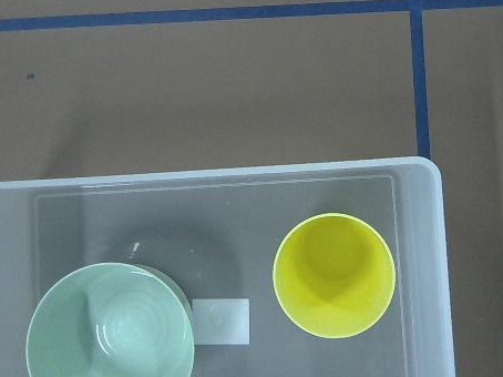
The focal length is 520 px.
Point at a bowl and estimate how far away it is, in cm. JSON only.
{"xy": [111, 327], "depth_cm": 40.7}
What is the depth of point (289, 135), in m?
0.417
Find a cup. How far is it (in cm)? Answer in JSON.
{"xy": [335, 276], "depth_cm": 40.2}
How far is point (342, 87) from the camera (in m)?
0.418
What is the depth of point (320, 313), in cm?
36.0
